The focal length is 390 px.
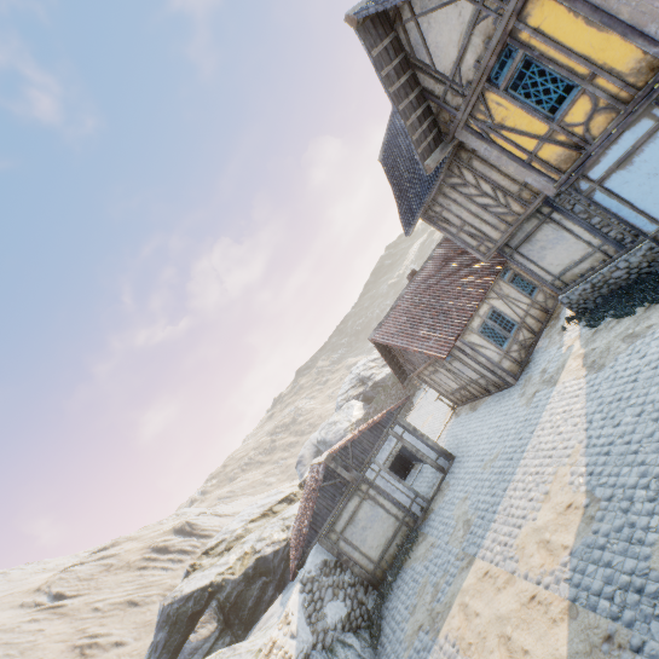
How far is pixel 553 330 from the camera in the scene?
1533 centimetres

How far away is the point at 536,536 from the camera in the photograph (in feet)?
28.3

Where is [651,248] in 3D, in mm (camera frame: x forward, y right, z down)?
(10243, 9013, -2271)

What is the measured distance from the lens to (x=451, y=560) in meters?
11.4

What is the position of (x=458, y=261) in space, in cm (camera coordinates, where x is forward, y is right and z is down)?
(1892, 654, -341)

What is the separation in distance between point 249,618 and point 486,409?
1859cm

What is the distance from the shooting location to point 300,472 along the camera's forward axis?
3828cm

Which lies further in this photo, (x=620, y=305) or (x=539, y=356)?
(x=539, y=356)

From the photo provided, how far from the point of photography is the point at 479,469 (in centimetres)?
1352

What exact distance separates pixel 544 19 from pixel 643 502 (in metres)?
9.04

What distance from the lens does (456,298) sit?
17.2 metres

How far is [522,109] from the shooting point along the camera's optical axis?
8371 mm

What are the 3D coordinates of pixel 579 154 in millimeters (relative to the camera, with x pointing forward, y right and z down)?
(8376, 5717, -3996)

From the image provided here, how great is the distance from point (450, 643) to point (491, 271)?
13665 mm

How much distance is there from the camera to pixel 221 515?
5551cm

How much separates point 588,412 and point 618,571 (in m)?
4.35

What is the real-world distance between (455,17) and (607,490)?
1022cm

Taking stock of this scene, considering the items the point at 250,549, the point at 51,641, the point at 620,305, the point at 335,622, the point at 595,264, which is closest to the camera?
the point at 620,305

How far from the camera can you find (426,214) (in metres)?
14.1

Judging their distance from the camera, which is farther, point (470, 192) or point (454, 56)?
point (470, 192)

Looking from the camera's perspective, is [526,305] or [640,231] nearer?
[640,231]

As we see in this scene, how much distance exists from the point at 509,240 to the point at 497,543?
9631 millimetres

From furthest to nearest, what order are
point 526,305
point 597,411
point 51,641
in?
point 51,641 → point 526,305 → point 597,411
